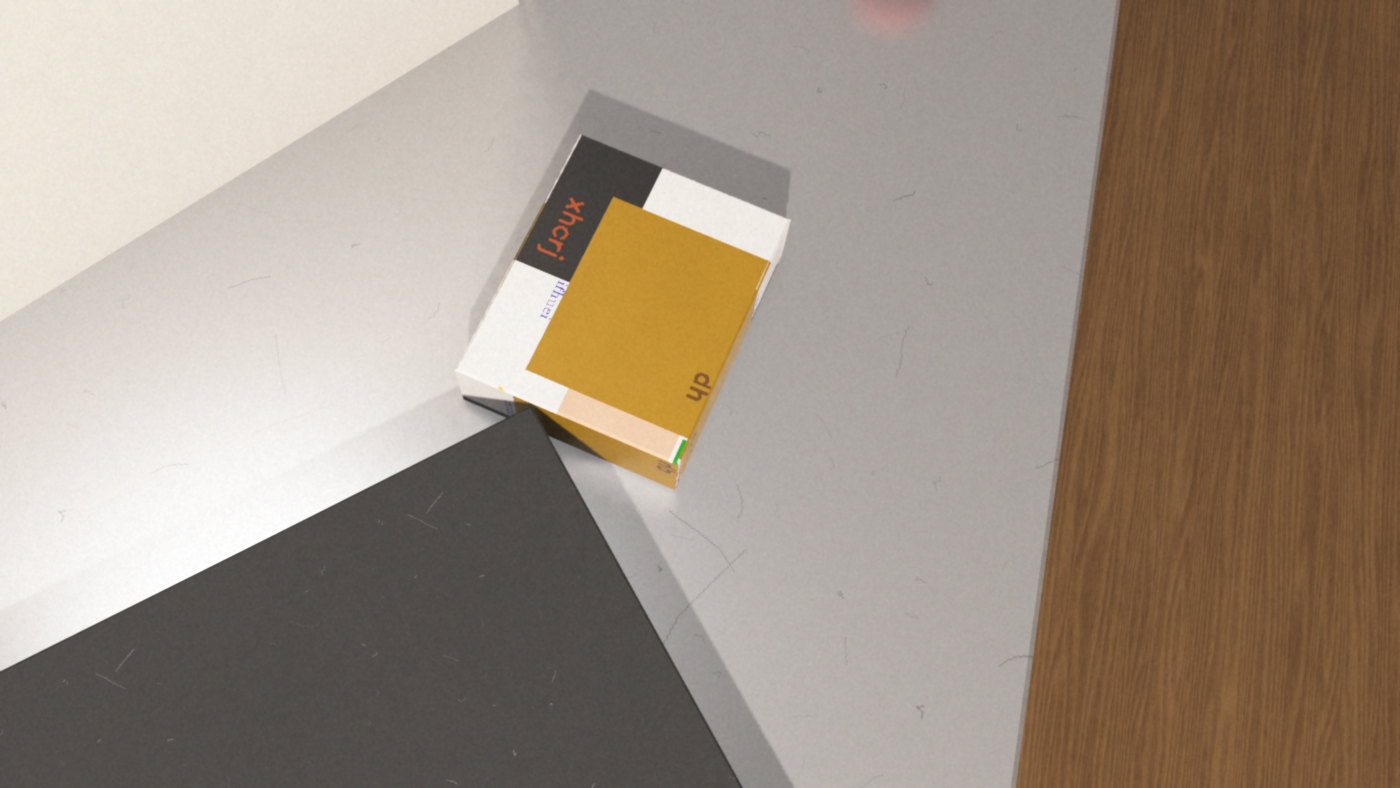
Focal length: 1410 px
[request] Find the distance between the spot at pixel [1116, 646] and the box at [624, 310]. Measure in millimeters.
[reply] 1085
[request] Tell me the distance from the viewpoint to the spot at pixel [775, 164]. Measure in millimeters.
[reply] 494
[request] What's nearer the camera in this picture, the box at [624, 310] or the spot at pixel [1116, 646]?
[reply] box at [624, 310]
